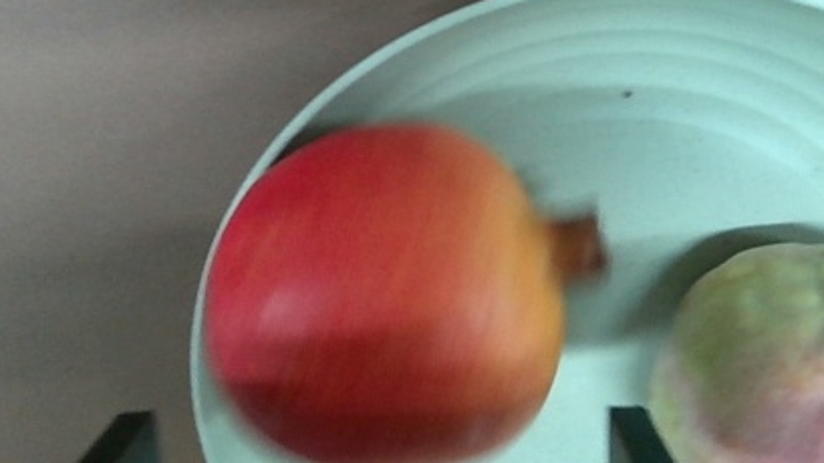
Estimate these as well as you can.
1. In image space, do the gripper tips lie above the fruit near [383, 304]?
No.
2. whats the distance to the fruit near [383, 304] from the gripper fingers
About 2.7 centimeters from the fruit near [383, 304].
